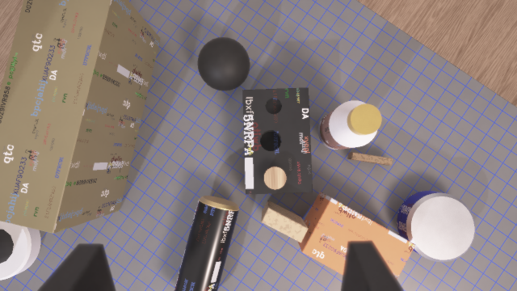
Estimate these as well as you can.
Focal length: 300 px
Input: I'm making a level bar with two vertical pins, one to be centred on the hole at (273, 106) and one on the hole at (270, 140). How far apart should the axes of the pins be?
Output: Approximately 4 centimetres
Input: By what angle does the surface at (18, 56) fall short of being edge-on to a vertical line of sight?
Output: Approximately 90 deg
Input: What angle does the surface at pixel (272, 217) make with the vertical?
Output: Approximately 90 deg
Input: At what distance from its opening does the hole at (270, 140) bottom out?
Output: Approximately 2 centimetres
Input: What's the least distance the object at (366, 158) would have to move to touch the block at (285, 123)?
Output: Approximately 6 centimetres
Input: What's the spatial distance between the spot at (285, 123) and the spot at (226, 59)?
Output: Approximately 10 centimetres
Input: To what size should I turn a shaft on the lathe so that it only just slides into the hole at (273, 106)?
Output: Approximately 2 centimetres
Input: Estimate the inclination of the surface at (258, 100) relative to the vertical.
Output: Approximately 90 deg
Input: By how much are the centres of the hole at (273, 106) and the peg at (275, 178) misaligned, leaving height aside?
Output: Approximately 9 centimetres
